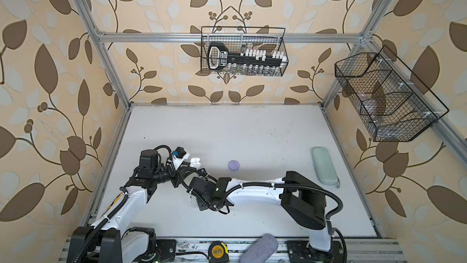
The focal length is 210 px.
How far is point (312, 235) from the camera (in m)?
0.575
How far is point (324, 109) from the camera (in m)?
1.249
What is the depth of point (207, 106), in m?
1.236
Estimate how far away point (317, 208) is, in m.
0.486
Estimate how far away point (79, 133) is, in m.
0.857
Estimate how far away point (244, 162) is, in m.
0.984
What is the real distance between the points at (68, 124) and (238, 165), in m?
0.716
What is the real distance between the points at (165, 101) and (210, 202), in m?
0.778
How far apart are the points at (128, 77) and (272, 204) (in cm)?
97.7
